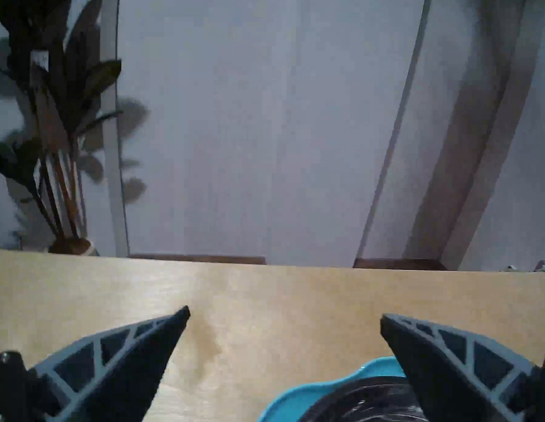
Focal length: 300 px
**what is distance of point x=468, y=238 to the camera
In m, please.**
Estimated at 1.78 m.

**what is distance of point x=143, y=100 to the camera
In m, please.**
Estimated at 1.39 m.

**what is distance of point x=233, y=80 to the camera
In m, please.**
Estimated at 1.40 m.

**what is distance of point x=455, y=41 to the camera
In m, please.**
Estimated at 1.44 m.

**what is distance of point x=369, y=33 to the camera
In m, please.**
Estimated at 1.21 m.

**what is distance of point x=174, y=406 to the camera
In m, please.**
Estimated at 0.24 m.

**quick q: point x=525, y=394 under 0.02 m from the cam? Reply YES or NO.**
NO

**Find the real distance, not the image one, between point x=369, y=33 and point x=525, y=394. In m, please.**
Close to 1.45 m.

